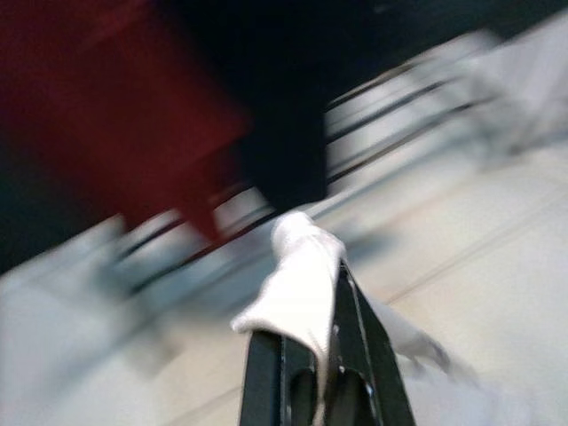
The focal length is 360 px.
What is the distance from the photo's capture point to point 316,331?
70mm

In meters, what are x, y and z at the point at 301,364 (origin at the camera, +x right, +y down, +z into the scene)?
(0.003, 0.027, 0.065)

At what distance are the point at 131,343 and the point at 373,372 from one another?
909 millimetres

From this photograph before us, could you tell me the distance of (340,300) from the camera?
3.13 inches

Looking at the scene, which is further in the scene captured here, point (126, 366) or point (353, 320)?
point (126, 366)

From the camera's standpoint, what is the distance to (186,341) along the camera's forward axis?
821 mm

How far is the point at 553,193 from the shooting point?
2.843 ft

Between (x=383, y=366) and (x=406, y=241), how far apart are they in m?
0.83

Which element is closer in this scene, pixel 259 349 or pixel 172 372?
pixel 259 349

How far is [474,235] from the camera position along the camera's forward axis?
84.4 cm

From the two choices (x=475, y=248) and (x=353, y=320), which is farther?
(x=475, y=248)

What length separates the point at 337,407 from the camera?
2.52 inches

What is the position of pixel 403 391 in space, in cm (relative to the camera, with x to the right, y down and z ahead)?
(2.0, 3.2, 6.3)

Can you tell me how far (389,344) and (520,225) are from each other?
0.95 metres

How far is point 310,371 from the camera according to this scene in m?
0.06

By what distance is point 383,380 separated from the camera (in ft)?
0.21

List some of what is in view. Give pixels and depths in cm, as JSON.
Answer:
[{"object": "shirt", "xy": [299, 288], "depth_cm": 7.9}]

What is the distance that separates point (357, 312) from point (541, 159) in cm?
105.1
